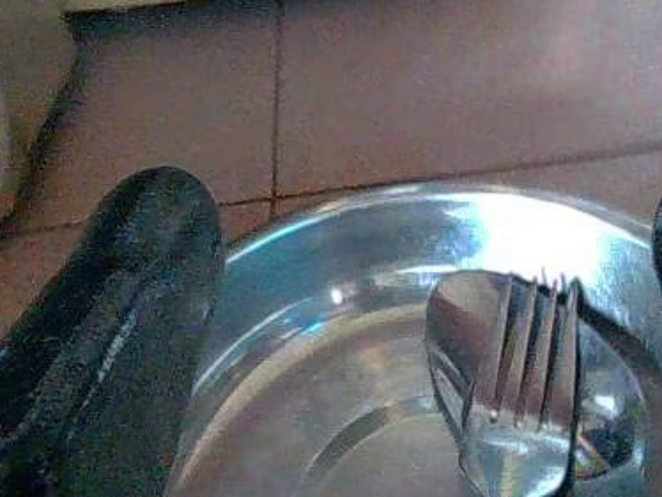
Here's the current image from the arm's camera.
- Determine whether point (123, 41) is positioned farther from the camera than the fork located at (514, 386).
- Yes.
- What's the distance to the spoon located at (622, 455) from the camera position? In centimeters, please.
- About 15.2 centimeters from the camera.
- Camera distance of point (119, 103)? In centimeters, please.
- Roughly 26.7 centimeters.
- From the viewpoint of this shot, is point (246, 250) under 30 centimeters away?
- Yes.
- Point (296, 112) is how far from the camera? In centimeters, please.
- Approximately 25.4 centimeters.
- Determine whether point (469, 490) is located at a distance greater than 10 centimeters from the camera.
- Yes.
